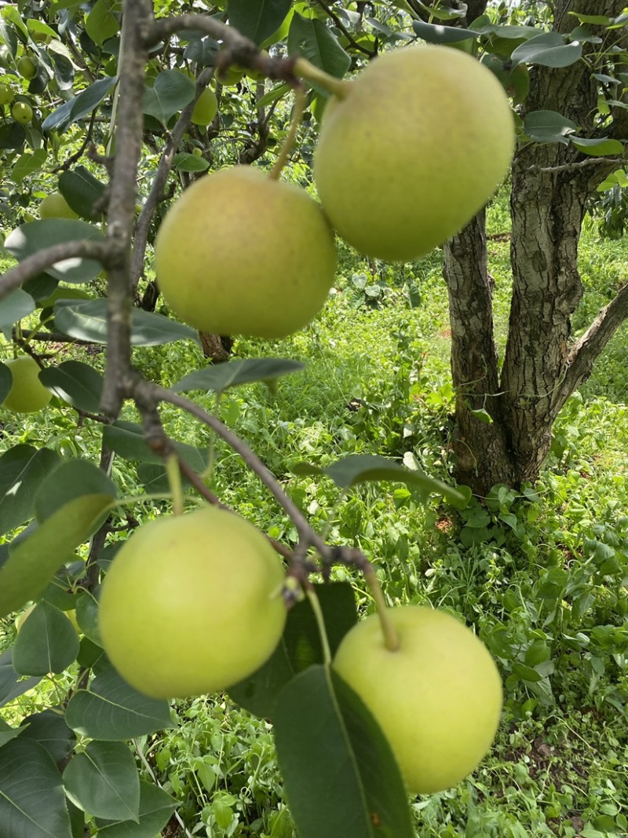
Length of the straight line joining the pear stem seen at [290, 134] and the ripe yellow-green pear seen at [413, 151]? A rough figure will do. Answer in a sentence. The vector from the pear stem seen at [290, 134] to the ripe yellow-green pear seen at [413, 151] has a length of 0.05 m.
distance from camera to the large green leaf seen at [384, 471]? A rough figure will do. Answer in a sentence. From the lens, the large green leaf seen at [384, 471] is about 0.35 m away.
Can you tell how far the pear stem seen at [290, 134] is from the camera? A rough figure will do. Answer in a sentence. Looking through the camera, the pear stem seen at [290, 134] is about 0.34 m away.
